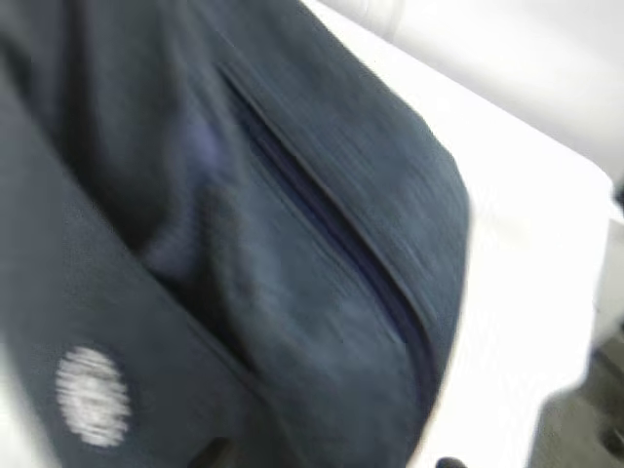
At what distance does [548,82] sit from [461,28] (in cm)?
14.0

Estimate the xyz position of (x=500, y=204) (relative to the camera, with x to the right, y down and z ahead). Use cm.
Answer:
(20.2, -1.5, 51.5)

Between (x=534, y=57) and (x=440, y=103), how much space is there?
0.126 m

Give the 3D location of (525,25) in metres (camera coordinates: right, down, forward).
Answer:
(0.267, -0.242, 0.608)

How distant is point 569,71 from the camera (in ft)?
1.948

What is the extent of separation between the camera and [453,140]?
594 millimetres

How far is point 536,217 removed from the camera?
51.3cm

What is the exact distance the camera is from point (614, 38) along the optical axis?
1.776ft

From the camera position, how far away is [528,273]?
446mm

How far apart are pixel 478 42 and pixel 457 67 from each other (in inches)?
1.81

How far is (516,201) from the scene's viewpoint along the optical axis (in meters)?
0.529

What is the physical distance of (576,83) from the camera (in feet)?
1.947

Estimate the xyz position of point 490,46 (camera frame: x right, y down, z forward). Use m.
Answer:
(0.241, -0.232, 0.651)

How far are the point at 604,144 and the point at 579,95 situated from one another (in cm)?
7.0

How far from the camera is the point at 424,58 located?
719 millimetres

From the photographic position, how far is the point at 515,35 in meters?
0.624
